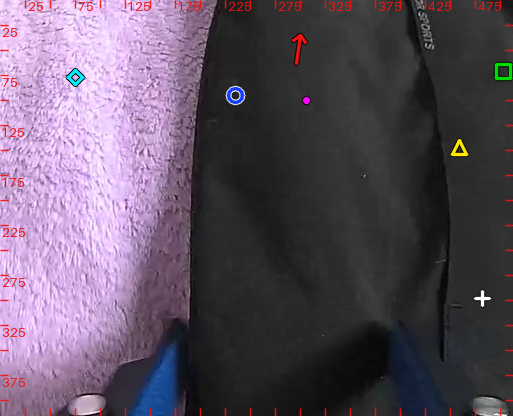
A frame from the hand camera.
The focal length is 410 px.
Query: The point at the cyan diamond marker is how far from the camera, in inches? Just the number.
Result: 5.4
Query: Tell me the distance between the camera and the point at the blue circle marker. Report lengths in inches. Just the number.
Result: 5.4
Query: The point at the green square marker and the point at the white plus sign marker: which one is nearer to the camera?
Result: point at the white plus sign marker
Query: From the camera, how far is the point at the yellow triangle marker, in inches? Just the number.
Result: 5.6
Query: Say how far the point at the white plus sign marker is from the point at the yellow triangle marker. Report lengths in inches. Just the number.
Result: 2.3
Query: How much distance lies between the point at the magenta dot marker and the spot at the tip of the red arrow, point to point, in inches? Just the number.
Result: 1.3
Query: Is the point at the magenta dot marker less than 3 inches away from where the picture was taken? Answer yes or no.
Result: No
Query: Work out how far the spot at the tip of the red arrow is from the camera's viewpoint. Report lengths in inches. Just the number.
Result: 5.8
